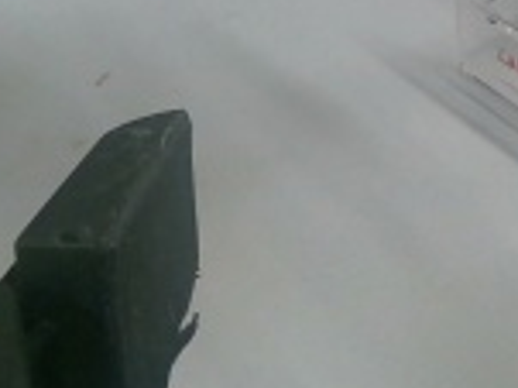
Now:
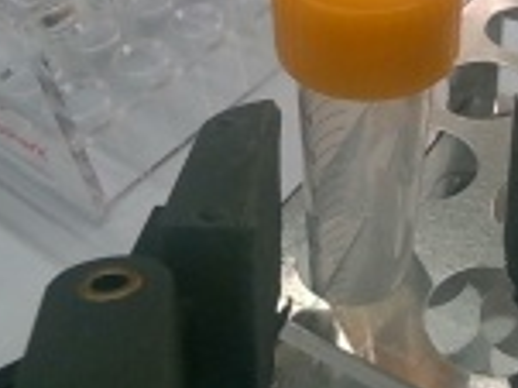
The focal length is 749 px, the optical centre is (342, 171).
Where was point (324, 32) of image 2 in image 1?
moved
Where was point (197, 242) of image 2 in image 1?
on the gripper
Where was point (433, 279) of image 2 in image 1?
out of view
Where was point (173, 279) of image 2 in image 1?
on the gripper
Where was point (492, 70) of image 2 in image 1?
out of view
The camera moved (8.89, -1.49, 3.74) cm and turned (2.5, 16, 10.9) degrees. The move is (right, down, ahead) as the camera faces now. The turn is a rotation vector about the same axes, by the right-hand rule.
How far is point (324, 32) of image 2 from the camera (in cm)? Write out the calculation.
Same point in image 1: it moved, so can't triangulate
Depth ≈ 7.6 cm
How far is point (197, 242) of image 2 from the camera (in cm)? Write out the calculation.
Same point in image 1: it moves with the camera, so can't triangulate
Depth ≈ 7.6 cm
